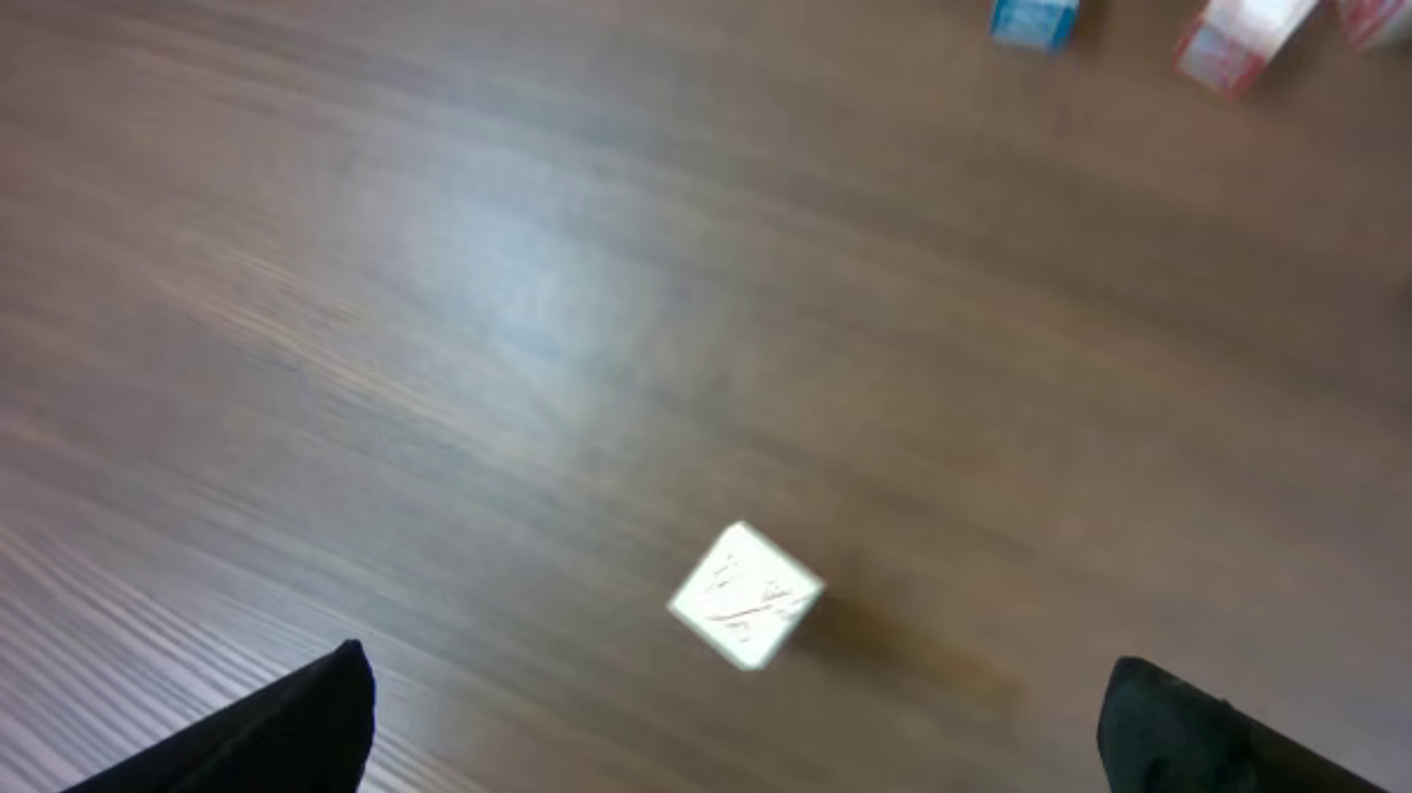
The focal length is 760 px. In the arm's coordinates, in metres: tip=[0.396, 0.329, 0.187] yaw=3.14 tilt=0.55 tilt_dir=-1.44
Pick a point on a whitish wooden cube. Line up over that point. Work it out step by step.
Whitish wooden cube: pixel (740, 603)
Where the gripper would land: (773, 589)
Gap right in the picture: about -0.009 m
Gap up in the picture: about -0.004 m
Picture right, in the arm's axes = (cos(yaw), sin(yaw)) = (cos(3.14), sin(3.14)) = (-1.000, 0.002)
Picture up, in the arm's axes = (-sin(yaw), cos(yaw)) = (-0.002, -1.000)
Move = gap right * picture right + gap up * picture up = -0.009 * (-1.000, 0.002) + (-0.004) * (-0.002, -1.000) = (0.009, 0.004) m
New position = tip + move = (0.396, 0.329) + (0.009, 0.004) = (0.405, 0.333) m
Length of the move = sqrt(0.009^2 + 0.004^2) = 0.010 m
Already lined up (within 0.02 m)? 0.010 < 0.02, so yes
